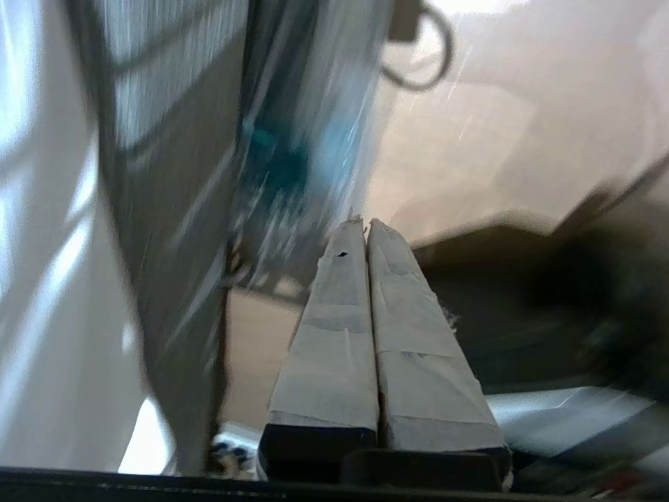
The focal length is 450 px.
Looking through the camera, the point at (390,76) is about 0.451 m away.
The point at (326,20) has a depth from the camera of 0.379 m.
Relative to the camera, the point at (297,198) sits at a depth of 0.457 m.
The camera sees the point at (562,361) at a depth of 0.362 m.
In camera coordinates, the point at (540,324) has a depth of 0.391 m.
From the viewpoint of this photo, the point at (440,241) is 0.578 m away.
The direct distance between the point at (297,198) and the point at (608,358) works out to 0.304 m.
